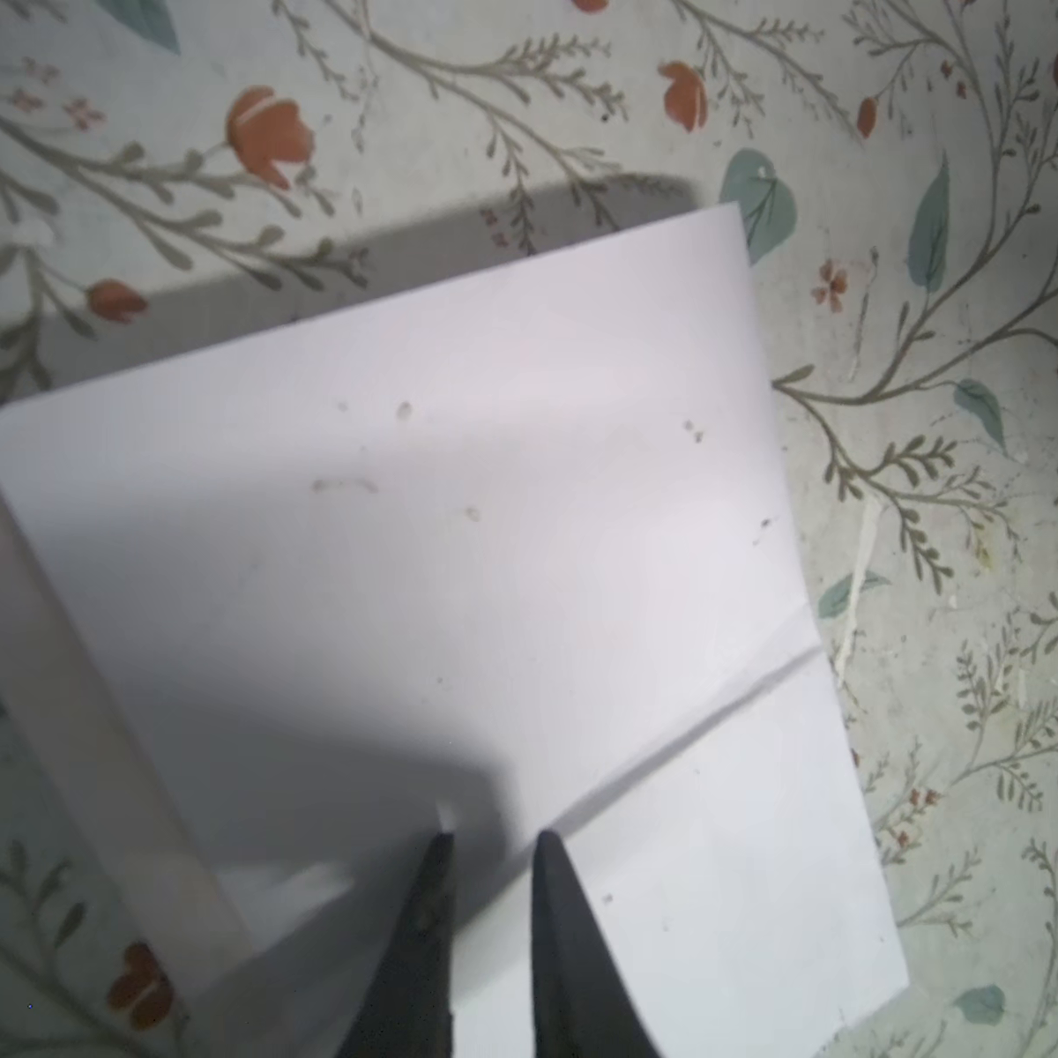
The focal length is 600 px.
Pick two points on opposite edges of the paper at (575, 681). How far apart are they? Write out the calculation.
Actual span: about 12.3 cm
Edge pixels: (167, 795), (809, 616)
Span in the image = sqrt((809 - 167)^2 + (795 - 616)^2) = 666 px
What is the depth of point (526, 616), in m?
0.100
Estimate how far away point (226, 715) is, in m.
0.083
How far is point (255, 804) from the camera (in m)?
0.085
